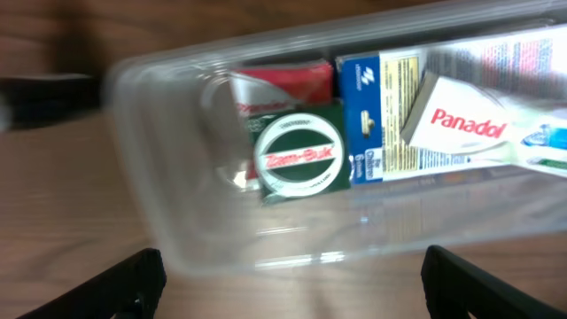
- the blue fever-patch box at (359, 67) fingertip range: 15 cm
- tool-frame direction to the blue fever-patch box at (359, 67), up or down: up
